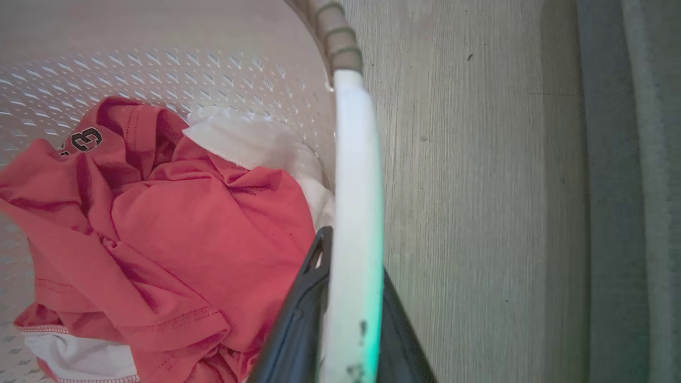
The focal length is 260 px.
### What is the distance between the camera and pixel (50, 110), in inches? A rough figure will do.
7 in

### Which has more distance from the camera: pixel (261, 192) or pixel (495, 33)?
pixel (495, 33)

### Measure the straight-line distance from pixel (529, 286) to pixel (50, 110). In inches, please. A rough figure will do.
16 in

